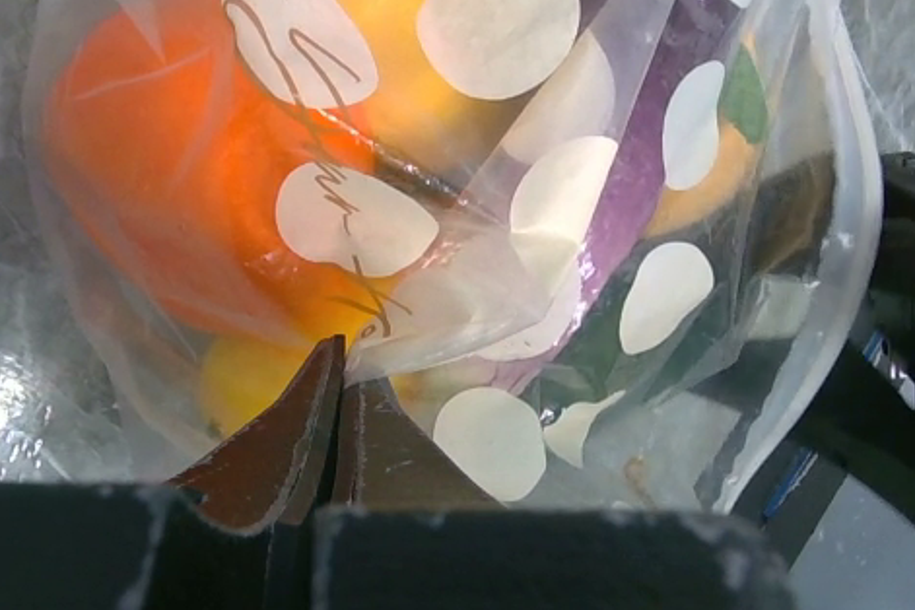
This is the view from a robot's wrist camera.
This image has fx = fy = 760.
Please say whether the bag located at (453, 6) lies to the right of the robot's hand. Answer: yes
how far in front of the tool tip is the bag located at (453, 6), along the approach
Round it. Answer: 6 cm
